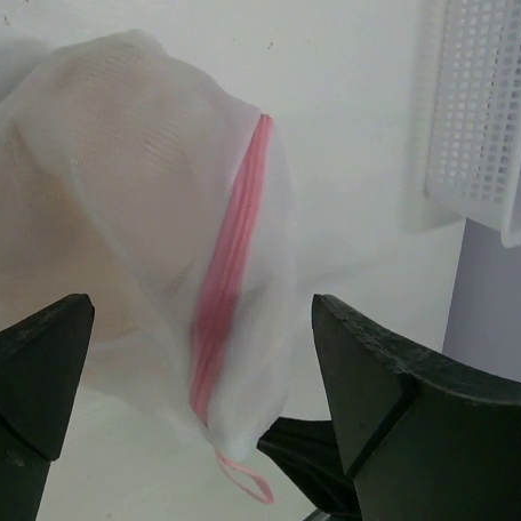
How far in front of the tool tip does the basket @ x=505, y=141 sit along the tool axis, ignoring sideways offset? A rough figure will do. Answer: 28 centimeters or so.
How far should the hand move laterally to line up with the basket? A rough figure will do. Answer: 29 centimeters to the right to line up with the basket.
